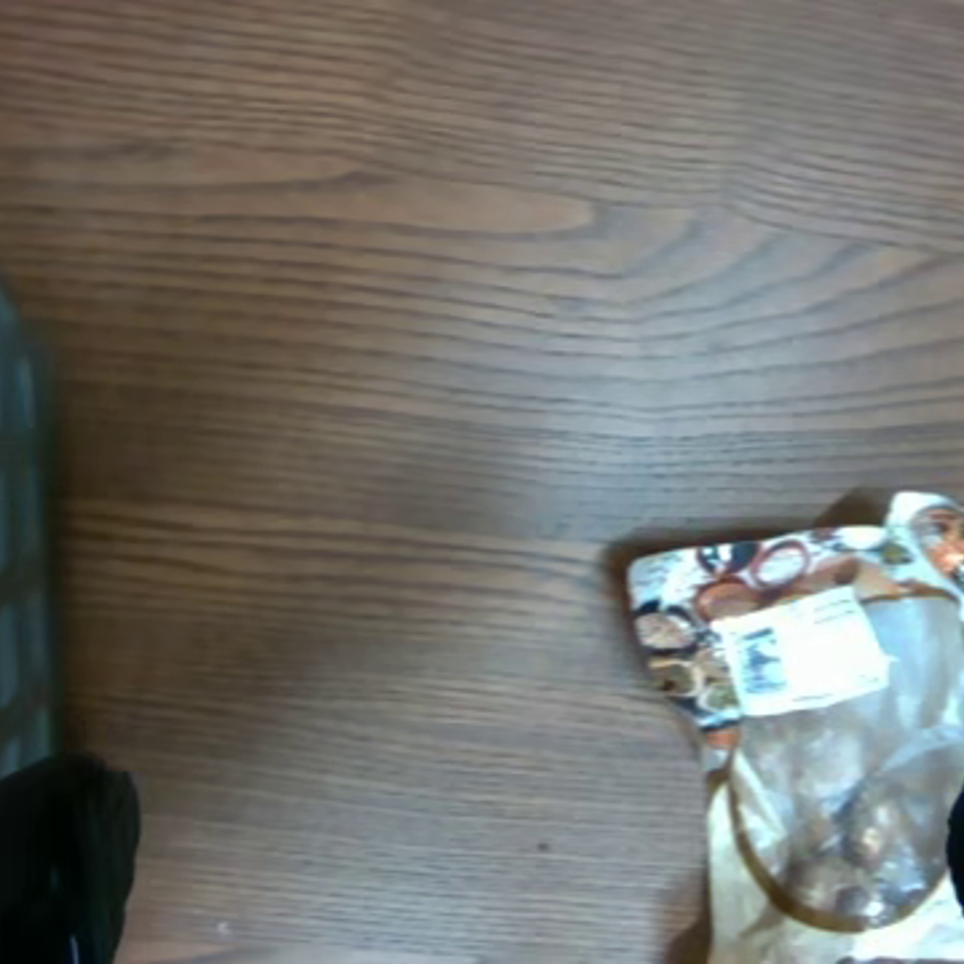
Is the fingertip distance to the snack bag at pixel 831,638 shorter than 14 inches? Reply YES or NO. YES
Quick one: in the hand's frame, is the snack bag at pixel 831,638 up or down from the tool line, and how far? 4.0 inches down
